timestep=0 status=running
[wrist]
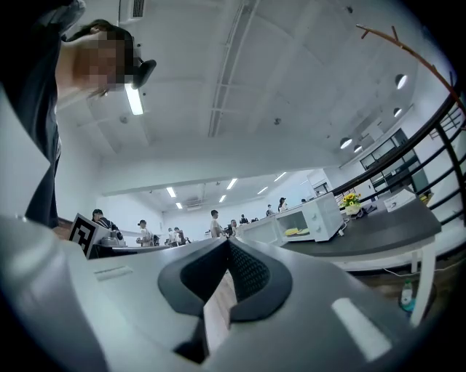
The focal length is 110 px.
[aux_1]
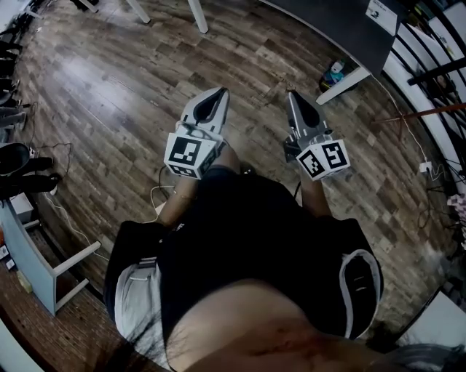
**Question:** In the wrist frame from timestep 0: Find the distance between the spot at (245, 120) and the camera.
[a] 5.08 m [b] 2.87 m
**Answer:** [b] 2.87 m

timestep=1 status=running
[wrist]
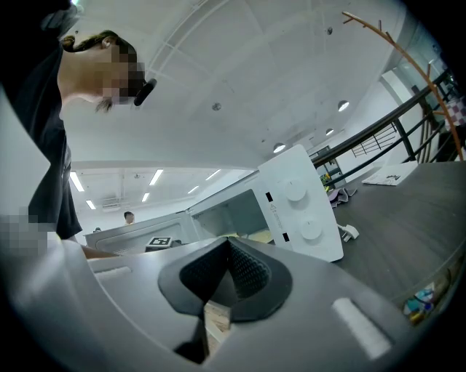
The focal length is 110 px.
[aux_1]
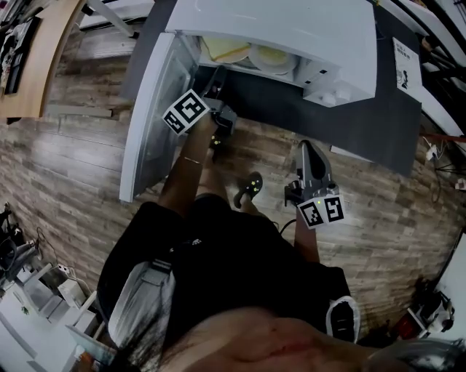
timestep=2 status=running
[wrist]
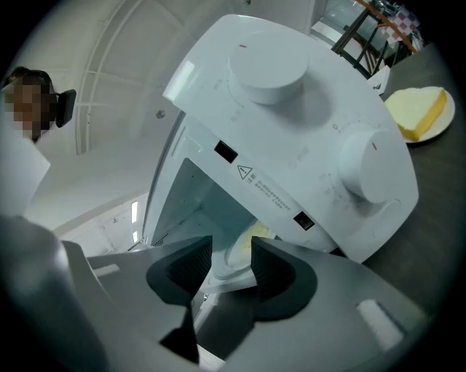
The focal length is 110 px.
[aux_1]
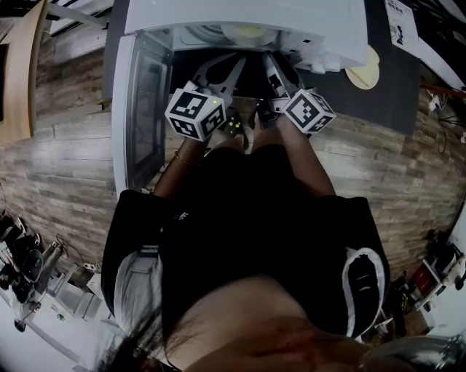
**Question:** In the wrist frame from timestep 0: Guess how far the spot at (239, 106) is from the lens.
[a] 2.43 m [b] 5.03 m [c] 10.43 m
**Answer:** [a] 2.43 m

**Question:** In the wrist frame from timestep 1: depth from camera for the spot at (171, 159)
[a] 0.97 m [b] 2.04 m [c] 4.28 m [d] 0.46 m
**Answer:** [b] 2.04 m

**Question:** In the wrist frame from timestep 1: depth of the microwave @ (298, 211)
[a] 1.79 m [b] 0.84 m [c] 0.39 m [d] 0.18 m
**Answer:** [d] 0.18 m

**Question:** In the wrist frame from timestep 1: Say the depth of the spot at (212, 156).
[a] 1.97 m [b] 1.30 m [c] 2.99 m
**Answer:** [c] 2.99 m

